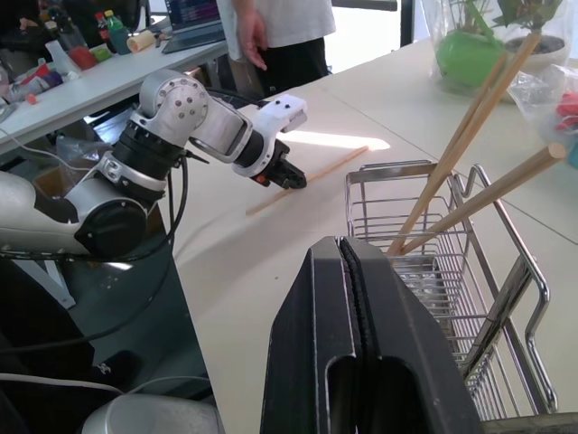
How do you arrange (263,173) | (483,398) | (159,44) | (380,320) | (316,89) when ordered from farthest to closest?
(159,44) > (316,89) > (263,173) > (483,398) > (380,320)

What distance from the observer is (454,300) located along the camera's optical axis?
1.061 feet

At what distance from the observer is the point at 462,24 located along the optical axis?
562 millimetres

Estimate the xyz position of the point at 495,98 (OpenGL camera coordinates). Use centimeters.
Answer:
(14.0, 7.9, -23.7)

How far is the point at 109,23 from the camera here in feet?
4.560

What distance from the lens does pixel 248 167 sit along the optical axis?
0.433m

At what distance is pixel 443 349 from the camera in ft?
0.197

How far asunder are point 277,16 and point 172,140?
77.4 centimetres

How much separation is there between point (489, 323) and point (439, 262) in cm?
16.7

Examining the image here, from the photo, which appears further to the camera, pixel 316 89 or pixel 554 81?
pixel 316 89

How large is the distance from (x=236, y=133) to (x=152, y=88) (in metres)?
0.096

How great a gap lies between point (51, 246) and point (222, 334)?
7.03 inches

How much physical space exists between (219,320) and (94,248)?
0.144 meters

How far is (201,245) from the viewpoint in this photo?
0.469 meters

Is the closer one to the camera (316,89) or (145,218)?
(145,218)

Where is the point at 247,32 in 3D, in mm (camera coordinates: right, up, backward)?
(-99, 479, -921)

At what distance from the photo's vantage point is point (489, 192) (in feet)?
0.602

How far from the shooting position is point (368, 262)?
0.076 metres

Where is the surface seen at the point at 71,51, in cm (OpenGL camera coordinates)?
(-82.5, 63.6, -135.3)

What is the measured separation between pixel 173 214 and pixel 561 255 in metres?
0.478

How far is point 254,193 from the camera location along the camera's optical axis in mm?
532

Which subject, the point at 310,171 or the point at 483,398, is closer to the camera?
the point at 483,398

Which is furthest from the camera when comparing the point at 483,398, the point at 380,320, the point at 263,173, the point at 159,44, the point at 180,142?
the point at 159,44
